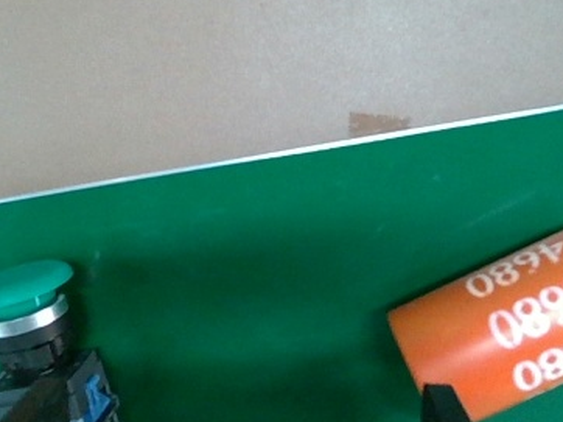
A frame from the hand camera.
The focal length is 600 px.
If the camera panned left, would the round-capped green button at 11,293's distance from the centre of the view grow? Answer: No.
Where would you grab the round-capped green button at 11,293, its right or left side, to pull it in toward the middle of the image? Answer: Right.
